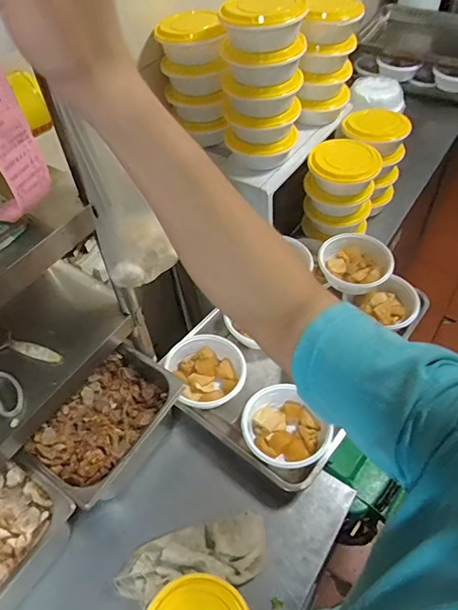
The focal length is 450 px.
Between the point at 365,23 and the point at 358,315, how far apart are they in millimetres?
2651

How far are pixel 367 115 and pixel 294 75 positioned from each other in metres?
0.322

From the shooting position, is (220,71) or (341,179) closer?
(220,71)

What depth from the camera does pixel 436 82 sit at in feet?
6.540

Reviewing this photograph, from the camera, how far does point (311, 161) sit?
114.0 cm

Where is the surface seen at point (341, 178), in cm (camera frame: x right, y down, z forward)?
(27.7, -31.2, 110.1)

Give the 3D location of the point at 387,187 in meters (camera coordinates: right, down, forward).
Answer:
(0.463, -0.344, 1.311)

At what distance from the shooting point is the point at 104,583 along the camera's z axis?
30.97 inches

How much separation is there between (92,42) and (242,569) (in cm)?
78.0

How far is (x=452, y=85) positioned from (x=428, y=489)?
7.428 ft

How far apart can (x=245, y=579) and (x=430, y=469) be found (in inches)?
22.78

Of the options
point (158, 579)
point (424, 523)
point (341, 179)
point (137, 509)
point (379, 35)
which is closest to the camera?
point (424, 523)

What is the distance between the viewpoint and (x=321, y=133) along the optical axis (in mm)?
1235

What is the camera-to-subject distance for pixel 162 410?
2.632 ft

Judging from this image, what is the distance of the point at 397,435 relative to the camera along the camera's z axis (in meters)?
0.301

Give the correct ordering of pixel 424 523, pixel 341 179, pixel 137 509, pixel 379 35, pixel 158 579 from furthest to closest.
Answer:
pixel 379 35 > pixel 341 179 > pixel 137 509 > pixel 158 579 > pixel 424 523

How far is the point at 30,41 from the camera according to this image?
18.4 centimetres

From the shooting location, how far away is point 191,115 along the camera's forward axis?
1.114 meters

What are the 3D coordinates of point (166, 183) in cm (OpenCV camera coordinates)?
(-3.9, -7.6, 27.9)

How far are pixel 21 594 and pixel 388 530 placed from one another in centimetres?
70.3

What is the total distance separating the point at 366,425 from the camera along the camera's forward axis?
325 millimetres

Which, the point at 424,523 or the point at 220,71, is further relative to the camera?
the point at 220,71
